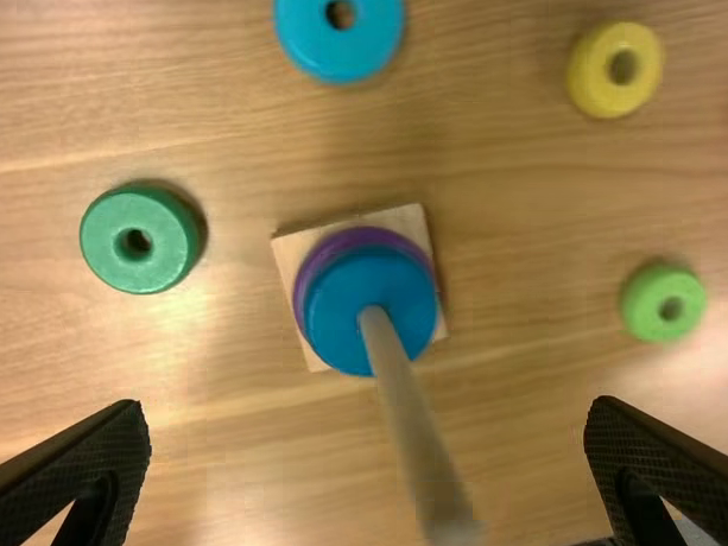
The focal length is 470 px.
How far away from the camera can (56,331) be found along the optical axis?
10.41 inches

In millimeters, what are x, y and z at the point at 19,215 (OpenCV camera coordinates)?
(-182, -31, 243)

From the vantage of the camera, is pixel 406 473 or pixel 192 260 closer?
pixel 406 473

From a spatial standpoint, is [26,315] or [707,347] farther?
[707,347]

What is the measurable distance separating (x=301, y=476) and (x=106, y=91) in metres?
0.261

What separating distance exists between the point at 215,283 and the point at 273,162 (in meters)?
0.077

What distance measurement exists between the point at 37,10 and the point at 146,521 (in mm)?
308

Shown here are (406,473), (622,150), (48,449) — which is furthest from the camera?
(622,150)

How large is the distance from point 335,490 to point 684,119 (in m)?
0.327

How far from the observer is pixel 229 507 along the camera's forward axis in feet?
1.039

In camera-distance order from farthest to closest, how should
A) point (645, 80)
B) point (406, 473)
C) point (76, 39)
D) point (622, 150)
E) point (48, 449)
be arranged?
point (622, 150) → point (645, 80) → point (76, 39) → point (406, 473) → point (48, 449)

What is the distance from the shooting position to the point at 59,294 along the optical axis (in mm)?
258

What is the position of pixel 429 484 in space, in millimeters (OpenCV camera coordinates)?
(16, 51, 112)

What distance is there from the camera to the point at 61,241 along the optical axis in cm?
25.0

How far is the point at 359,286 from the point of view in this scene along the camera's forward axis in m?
0.217

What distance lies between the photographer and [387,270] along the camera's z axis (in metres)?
0.217

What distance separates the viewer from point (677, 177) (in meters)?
0.286

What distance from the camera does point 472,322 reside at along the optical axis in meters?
0.298

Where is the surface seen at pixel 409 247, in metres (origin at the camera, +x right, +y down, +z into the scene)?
(0.023, -0.013, 0.235)

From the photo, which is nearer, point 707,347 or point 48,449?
point 48,449

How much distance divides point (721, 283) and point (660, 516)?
32.3 cm

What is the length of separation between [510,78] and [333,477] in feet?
0.908

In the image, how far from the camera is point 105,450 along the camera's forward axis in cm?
7.0
